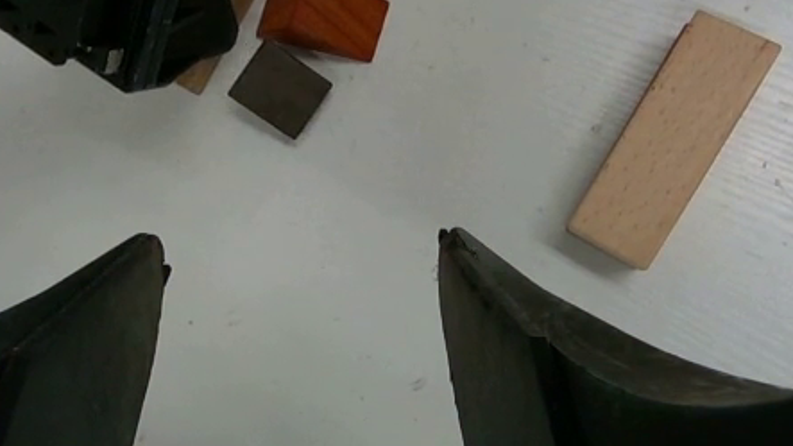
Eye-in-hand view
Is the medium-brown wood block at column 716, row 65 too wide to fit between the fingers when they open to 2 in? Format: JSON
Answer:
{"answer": false}
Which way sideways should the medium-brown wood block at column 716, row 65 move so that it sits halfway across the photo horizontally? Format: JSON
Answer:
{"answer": "left"}
